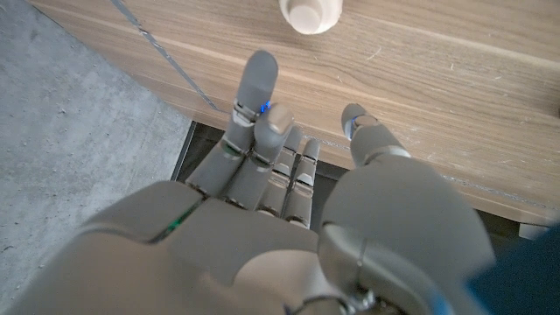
> Give the 3D distance separating the toy at (312, 13) and the spot at (113, 34).
36.7 cm
> Give the 3D distance separating the spot at (361, 73) and the spot at (432, 135).
17.7 cm
> Give the 3D distance separating the spot at (426, 111) and the spot at (143, 143).
74.1 cm
> Give the 3D distance separating the spot at (51, 189) and the spot at (148, 51).
36.5 cm
> Compute the depth of the spot at (432, 135) in camera coordinates.
30.9 cm
